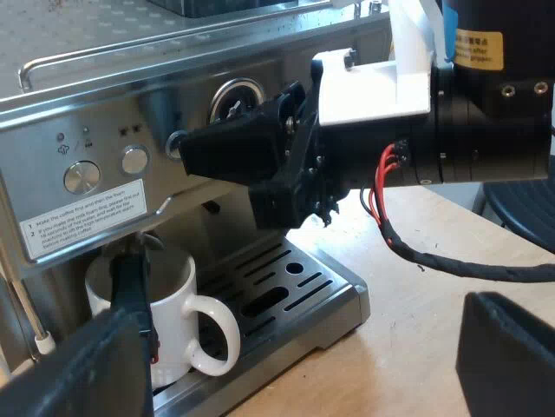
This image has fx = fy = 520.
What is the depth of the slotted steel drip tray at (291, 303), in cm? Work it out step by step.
Actual span ~ 12.6 cm
Opposite edges: (210, 270), (277, 374)
Span in the image = sqrt((277 - 210)**2 + (374 - 270)**2) = 124 px
Distance from the camera = focal length * actual span / span in the image = 520 * 12.6 / 124 = 52.8 cm
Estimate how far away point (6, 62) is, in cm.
26.6
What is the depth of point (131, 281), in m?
0.322
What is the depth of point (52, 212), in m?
0.271
